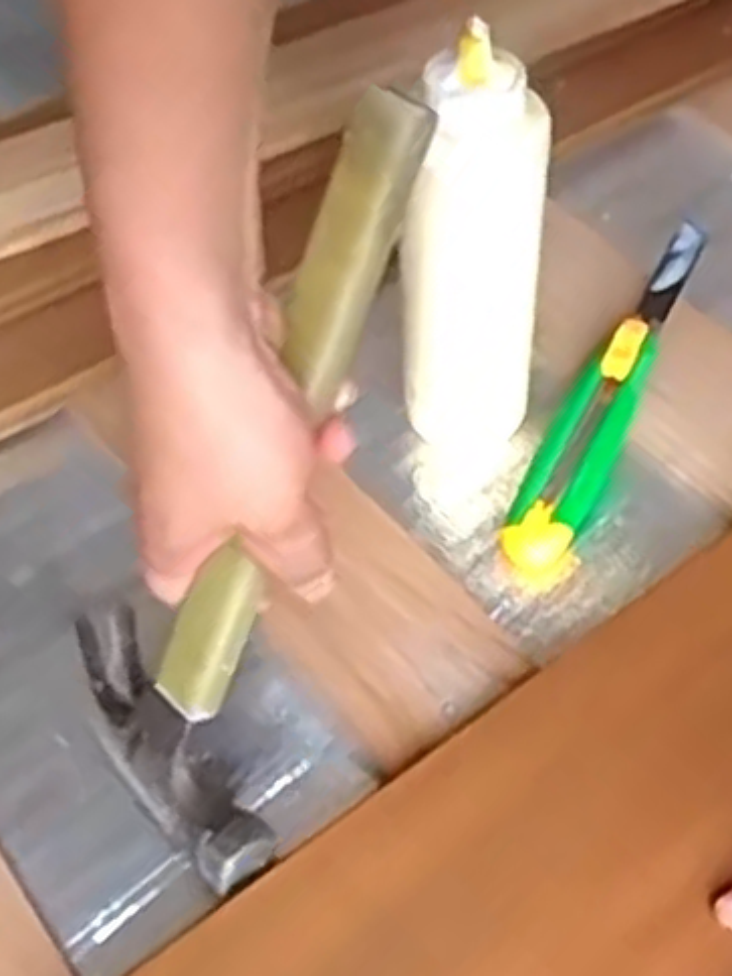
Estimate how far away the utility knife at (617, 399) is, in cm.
62.9
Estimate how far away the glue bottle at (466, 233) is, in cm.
55.5
